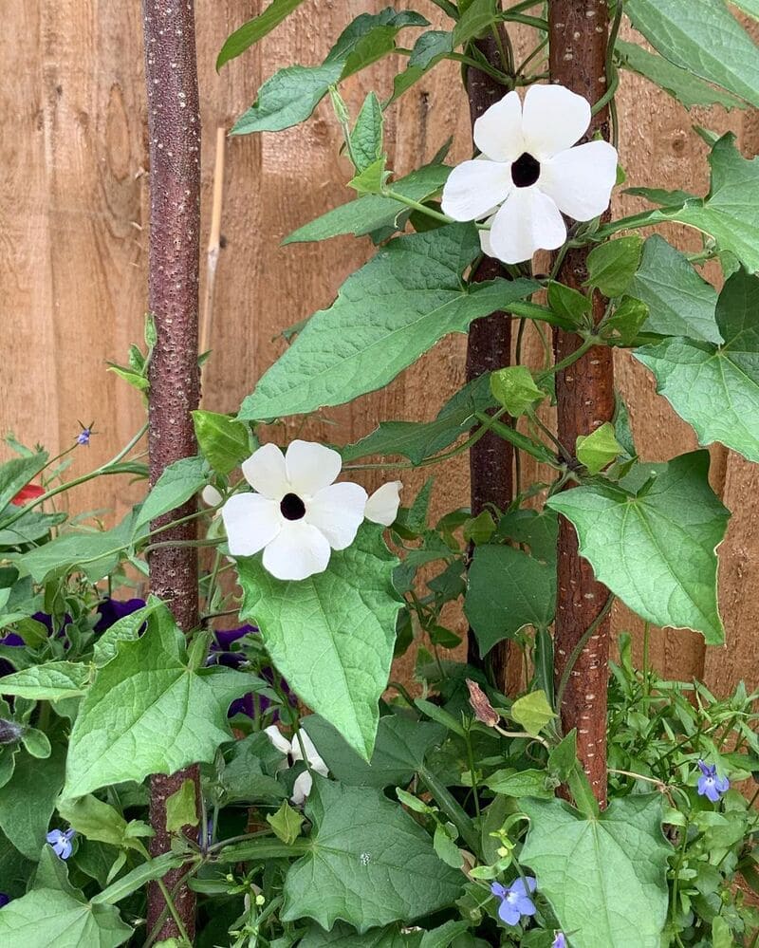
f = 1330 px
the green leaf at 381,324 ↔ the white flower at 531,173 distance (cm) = 4.9
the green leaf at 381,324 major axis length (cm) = 6.8
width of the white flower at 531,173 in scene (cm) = 4.1
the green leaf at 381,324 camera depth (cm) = 31.4
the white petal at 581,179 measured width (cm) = 1.8
